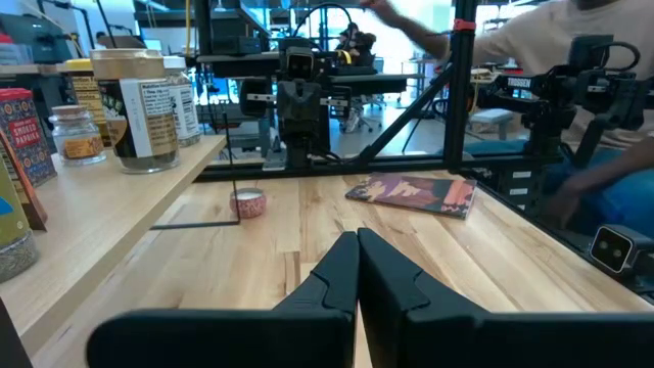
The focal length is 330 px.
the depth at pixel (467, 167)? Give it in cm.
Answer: About 88.5 centimetres.
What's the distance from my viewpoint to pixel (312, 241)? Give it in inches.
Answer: About 19.4 inches.
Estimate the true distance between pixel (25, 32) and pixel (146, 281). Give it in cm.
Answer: About 348.9 centimetres.
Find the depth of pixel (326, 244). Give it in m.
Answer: About 0.482 metres.
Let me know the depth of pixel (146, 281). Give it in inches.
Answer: About 15.9 inches.
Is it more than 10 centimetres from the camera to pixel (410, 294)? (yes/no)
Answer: No.
